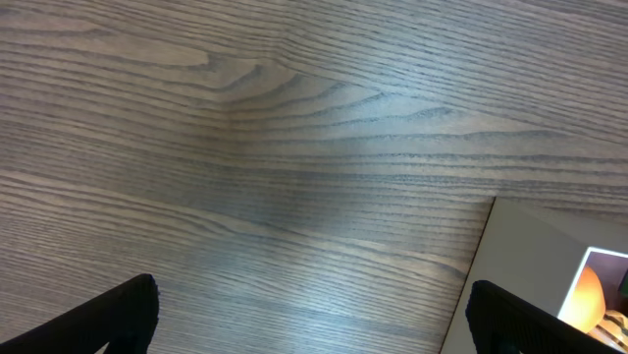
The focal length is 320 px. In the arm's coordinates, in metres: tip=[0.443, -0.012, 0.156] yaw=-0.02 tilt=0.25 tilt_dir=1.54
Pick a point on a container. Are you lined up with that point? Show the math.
Container: at (519, 266)
Spot straight below the gripper: (314, 179)
Offset right in the image ~ 0.139 m
Offset up in the image ~ -0.047 m
Image right, in the arm's axes = (cos(yaw), sin(yaw)) = (cos(-0.02), sin(-0.02)) = (1.000, -0.020)
Image up, in the arm's axes = (-sin(yaw), cos(yaw)) = (0.020, 1.000)
Move = offset right * image right + offset up * image up = 0.139 * (1.000, -0.020) + (-0.047) * (0.020, 1.000) = (0.138, -0.050) m
Target = tip + move = (0.443, -0.012) + (0.138, -0.050) = (0.581, -0.062) m
Length of the move = sqrt(0.138**2 + (-0.050)**2) = 0.147 m
Lined up (within 0.02 m)? 0.147 >= 0.02, so no
